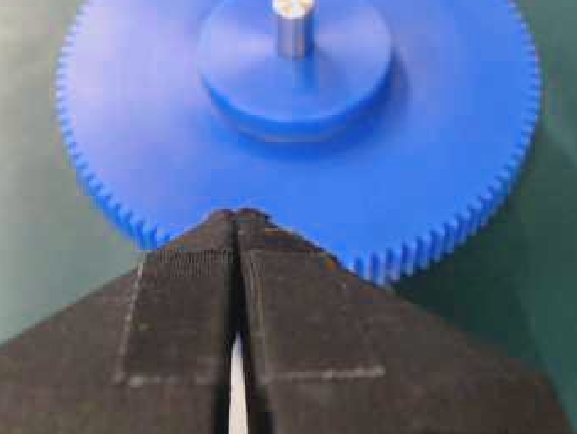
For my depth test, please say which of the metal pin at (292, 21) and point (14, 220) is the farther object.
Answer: point (14, 220)
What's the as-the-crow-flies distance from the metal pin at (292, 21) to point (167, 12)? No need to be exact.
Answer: approx. 6 centimetres
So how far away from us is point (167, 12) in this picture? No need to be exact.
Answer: approx. 34 centimetres
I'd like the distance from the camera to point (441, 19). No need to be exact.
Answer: approx. 34 centimetres
